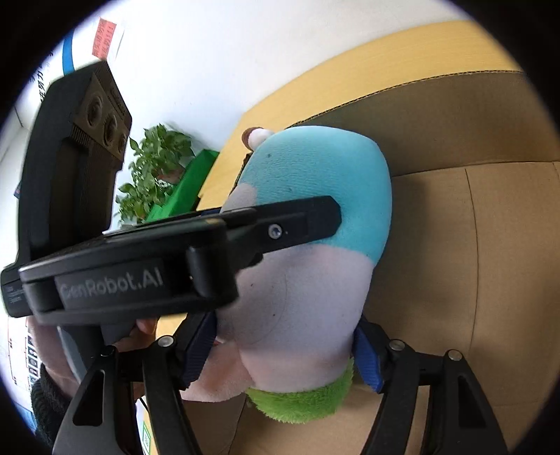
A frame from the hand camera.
Which of these is closer to the viewer: the spot at (x=389, y=137) or the spot at (x=204, y=387)?
Options: the spot at (x=389, y=137) | the spot at (x=204, y=387)
the spot at (x=204, y=387)
distance camera the spot at (x=438, y=107)
Options: 0.048 metres | 0.097 metres | 0.195 metres | 0.024 metres
0.097 metres
is the spot at (x=262, y=390) further away than 0.05 metres from cam
Options: No | Yes
Yes
How far into the scene is the spot at (x=338, y=184), counting from the camera?
Options: 0.698 metres | 0.089 metres | 0.177 metres | 0.352 metres
0.089 metres
How far into the scene is the spot at (x=237, y=220), counting from the camera?
Options: 0.070 metres | 0.314 metres | 0.149 metres
0.070 metres
What's the range from the camera to the spot at (x=380, y=189)?
Options: 0.096 metres | 0.067 metres
0.096 metres
